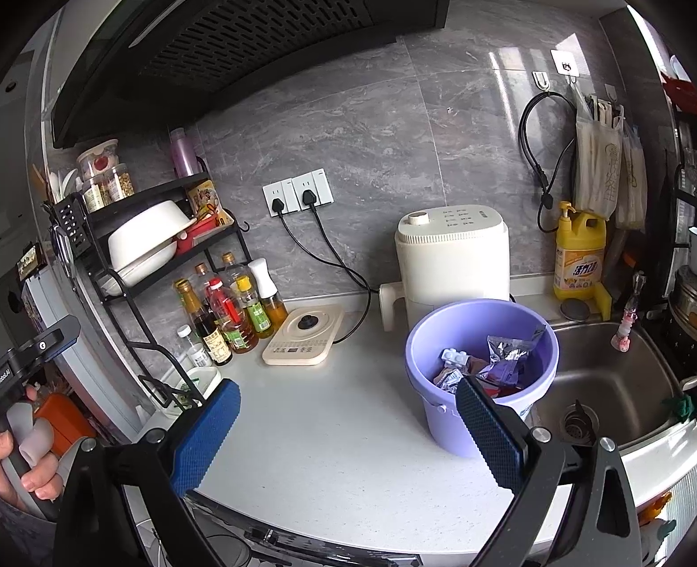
Give the depth of the white counter at (347, 440) relative to the camera. That's 393 mm.
Depth of point (431, 356) from the viewer? Maybe 373 mm.
Of point (318, 236) and point (514, 314), which has the smaller depth? Looks like point (514, 314).
